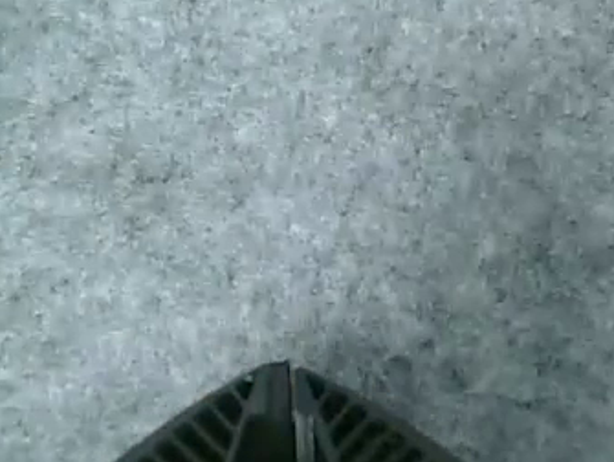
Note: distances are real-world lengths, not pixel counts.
Operator: What's the straight distance from the spot at pixel <43, 439> over to the spot at pixel <228, 268>?
Robot: 0.045 m.
Operator: What's the straight distance from the spot at pixel <581, 211> over to the spot at pixel <583, 198>?
Robot: 0.003 m.
Operator: What's the straight distance from the spot at pixel <404, 211> over to the spot at pixel <211, 72>?
Robot: 0.049 m.
Operator: How far does the camera sit from the spot at pixel <404, 211>?
Robot: 0.167 m.
Operator: Find the distance between the spot at pixel <581, 211> and the camera.
Robot: 0.170 m.
Operator: Are the camera and the spot at pixel <43, 439> less than 0.1 m apart?
Robot: No.
